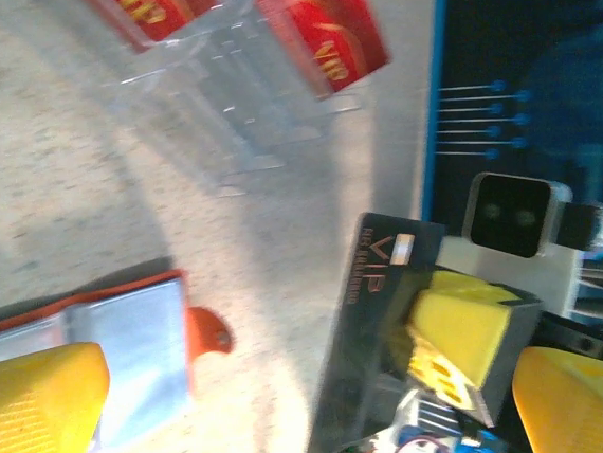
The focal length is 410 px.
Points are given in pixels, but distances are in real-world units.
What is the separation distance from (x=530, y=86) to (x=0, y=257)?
2.356 ft

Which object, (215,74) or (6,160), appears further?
(215,74)

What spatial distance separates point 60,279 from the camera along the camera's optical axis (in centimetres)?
22.0

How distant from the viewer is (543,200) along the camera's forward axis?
8.25 inches

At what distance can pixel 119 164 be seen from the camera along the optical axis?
0.788ft

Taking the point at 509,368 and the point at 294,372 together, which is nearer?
the point at 509,368

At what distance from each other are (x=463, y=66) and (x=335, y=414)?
70.9cm

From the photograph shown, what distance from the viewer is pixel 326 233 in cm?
44.0

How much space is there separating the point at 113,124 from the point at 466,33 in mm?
661

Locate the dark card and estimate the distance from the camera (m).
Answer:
(372, 308), 0.139 m

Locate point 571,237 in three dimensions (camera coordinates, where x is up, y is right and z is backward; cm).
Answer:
(-0.6, 13.8, -20.8)

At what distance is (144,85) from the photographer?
235 millimetres

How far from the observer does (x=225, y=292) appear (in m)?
0.325

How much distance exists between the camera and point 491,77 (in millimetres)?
676

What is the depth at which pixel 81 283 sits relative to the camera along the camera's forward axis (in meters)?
0.230

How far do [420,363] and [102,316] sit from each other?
16.9 cm

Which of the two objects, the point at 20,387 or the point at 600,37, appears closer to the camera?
the point at 20,387

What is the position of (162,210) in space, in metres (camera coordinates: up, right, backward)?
(0.011, -0.091, -0.268)

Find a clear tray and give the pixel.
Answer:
(219, 101)
